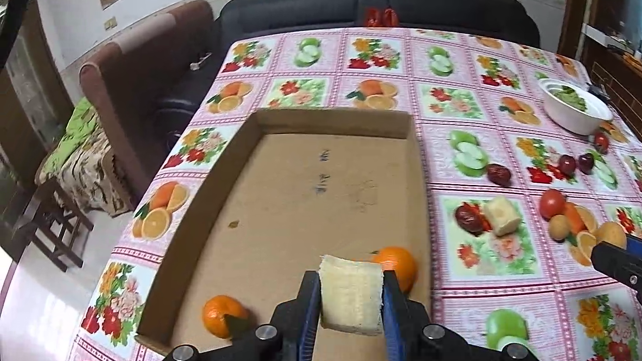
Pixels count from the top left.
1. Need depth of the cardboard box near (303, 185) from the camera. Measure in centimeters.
29.1 cm
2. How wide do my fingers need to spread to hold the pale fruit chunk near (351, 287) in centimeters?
2.3 cm
